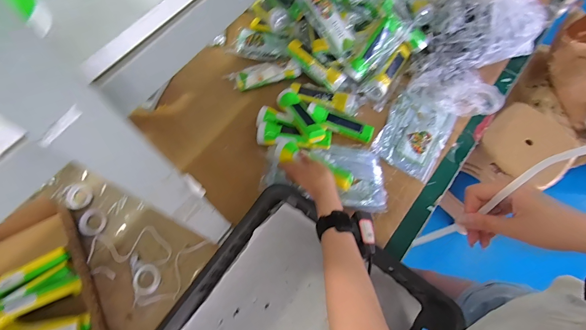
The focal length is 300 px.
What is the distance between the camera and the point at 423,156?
734 mm

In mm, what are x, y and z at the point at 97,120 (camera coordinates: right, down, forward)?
(-116, -27, 171)

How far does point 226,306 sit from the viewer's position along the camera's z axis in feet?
1.993

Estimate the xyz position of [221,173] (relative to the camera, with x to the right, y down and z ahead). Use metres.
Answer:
(-0.172, 0.021, 0.708)

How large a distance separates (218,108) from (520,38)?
75.6cm

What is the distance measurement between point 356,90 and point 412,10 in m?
0.269

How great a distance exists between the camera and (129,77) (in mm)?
212

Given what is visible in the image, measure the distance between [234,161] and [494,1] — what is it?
27.84 inches

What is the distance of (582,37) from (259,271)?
1.742 metres

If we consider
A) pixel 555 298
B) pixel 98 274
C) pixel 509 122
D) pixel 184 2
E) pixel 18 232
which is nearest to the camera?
pixel 184 2

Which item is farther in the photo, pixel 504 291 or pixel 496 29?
pixel 496 29

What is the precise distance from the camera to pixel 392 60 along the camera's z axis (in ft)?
2.575

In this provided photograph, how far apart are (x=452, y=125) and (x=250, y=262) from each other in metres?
0.602

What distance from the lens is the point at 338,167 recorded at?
680 mm

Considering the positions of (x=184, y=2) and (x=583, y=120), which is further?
(x=583, y=120)

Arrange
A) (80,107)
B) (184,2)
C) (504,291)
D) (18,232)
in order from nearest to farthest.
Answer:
(80,107)
(184,2)
(504,291)
(18,232)

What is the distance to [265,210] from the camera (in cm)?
62.7

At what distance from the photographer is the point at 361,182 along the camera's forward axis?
67.0cm

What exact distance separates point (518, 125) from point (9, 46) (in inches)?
58.73

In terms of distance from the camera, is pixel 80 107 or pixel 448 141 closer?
pixel 80 107

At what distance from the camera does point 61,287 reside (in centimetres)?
58.4

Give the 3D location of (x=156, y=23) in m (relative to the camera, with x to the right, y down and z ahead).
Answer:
(-0.098, -0.102, 0.208)

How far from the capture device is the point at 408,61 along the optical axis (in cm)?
83.9
